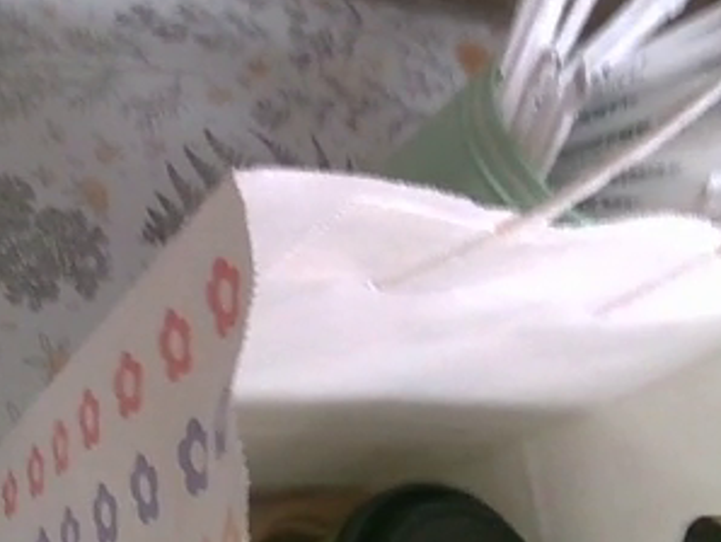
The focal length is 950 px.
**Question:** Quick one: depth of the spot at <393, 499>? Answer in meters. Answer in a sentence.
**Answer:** The spot at <393, 499> sits about 0.346 metres away.

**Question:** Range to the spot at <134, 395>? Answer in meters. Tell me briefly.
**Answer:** 0.200 metres from the camera.

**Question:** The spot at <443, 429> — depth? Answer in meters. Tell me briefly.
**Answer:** Somewhere near 0.371 metres.

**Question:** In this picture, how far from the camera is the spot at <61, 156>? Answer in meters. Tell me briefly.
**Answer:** Estimated at 0.469 metres.

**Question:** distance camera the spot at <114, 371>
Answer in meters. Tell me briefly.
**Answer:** Roughly 0.210 metres from the viewpoint.

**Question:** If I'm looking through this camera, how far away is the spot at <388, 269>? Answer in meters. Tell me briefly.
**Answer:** 0.229 metres or so.

